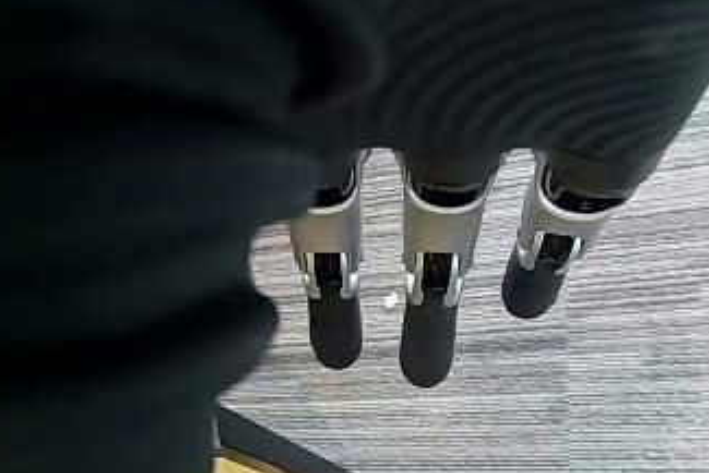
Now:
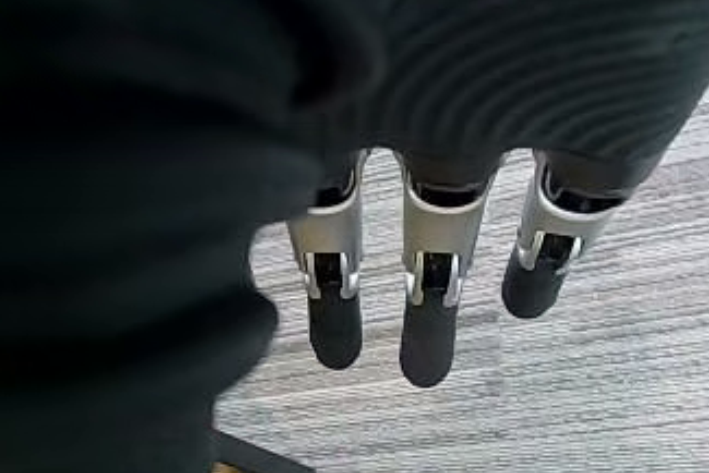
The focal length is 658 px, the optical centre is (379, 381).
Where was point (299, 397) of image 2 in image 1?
[356, 405]
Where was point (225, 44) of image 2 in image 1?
on the gripper
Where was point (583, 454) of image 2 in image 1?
out of view
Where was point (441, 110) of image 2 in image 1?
on the gripper
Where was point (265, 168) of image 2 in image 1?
on the gripper
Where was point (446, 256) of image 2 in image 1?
on the gripper
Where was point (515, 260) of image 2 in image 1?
on the gripper
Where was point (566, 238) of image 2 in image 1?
on the gripper
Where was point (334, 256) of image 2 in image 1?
on the gripper
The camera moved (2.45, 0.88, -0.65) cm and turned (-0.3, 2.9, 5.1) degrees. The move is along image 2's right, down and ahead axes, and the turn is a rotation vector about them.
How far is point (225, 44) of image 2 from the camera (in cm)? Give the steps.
In image 1: it moves with the camera, so can't triangulate
Depth by eye ≈ 4.6 cm
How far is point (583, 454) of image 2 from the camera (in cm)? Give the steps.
In image 1: out of view, so can't triangulate
Depth by eye ≈ 54.5 cm
